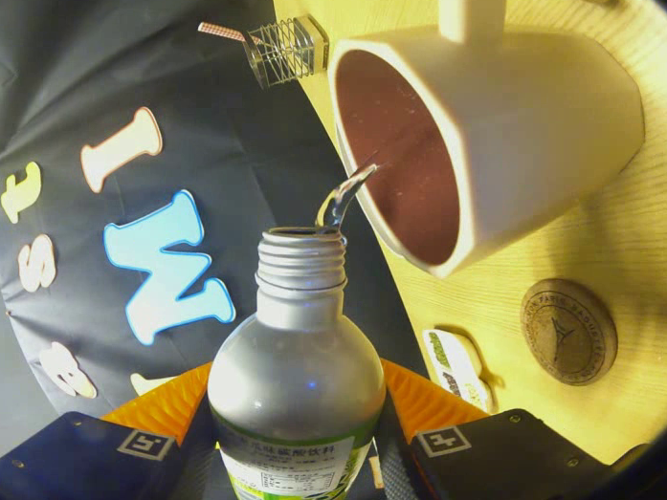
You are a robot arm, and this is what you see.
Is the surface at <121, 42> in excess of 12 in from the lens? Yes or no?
Yes.

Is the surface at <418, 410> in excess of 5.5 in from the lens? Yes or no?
No.

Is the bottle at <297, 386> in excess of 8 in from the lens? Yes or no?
No.

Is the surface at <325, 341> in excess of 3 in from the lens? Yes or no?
Yes.

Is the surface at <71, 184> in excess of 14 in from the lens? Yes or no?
Yes.

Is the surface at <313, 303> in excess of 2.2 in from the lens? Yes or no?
Yes.

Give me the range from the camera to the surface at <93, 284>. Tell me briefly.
The depth is 24.9 in.

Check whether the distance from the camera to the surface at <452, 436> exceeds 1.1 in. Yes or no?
Yes.

